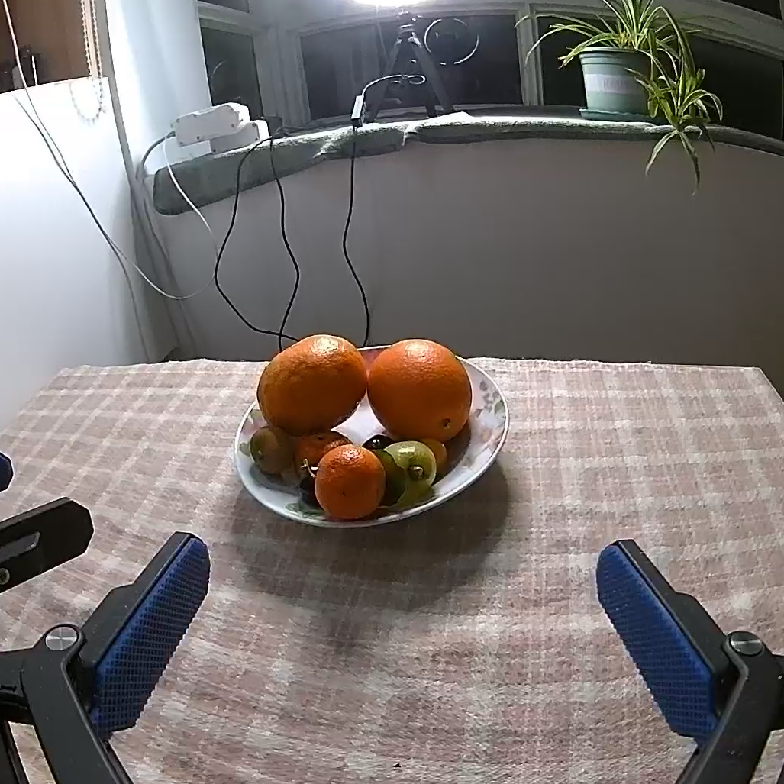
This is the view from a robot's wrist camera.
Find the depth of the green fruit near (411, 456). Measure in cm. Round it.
Depth: 24 cm.

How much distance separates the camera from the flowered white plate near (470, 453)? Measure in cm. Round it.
Roughly 28 cm from the viewpoint.

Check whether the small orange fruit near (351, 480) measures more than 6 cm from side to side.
no

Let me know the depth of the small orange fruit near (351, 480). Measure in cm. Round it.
Estimated at 22 cm.

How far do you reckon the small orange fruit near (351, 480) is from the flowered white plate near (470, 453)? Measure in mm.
About 86 mm apart.

